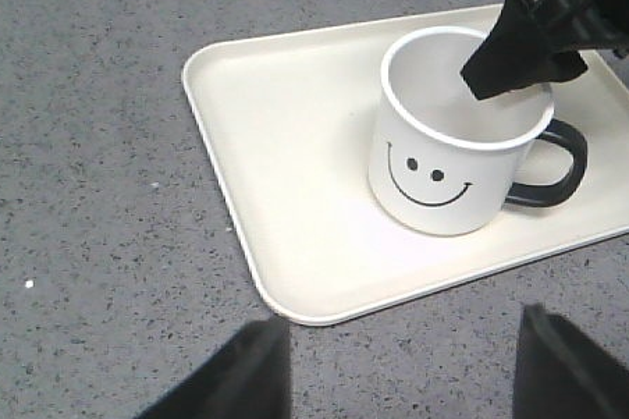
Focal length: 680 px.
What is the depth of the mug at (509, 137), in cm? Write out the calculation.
Actual size ≈ 11.7 cm
Edges: (376, 122), (586, 147)
Size in the image = √((586 - 376)² + (147 - 122)²) = 211 px
Depth = focal length × actual size / size in the image = 680 × 11.7 / 211 = 37.7 cm
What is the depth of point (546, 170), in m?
0.455
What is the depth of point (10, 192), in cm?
37.6
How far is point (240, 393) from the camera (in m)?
0.090
